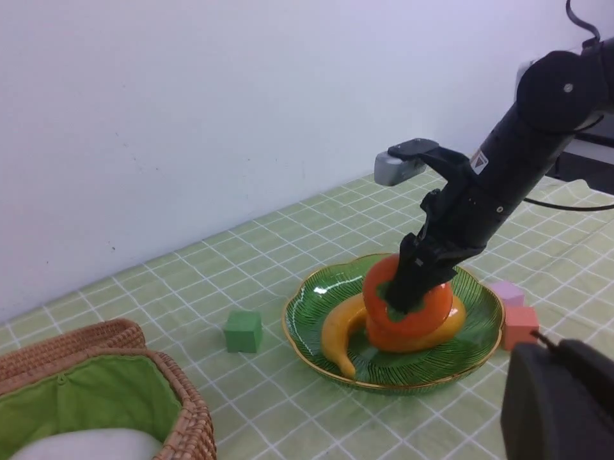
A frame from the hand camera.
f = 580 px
Find out if pixel x=203, y=246 is farther than 90 inches from the camera
Return a boolean. -> False
Which has the lower depth value, pixel x=275, y=361 or pixel x=423, y=183? Answer in a sentence. -> That would be pixel x=275, y=361.
When you look at this picture and think about how far things are from the camera, which would you say is nearer, pixel x=299, y=212 or pixel x=590, y=327? Answer in a sentence. -> I'd say pixel x=590, y=327.
Need depth of pixel x=416, y=73 from the camera. Tell me briefly. -> About 41.7 inches.
What's the 3D distance pixel x=423, y=183 to pixel x=501, y=292? Answer in a sentence. -> They're about 16.5 inches apart.
For this image, determine the depth of pixel x=501, y=292. Answer in a sentence. -> I'd estimate 27.2 inches.
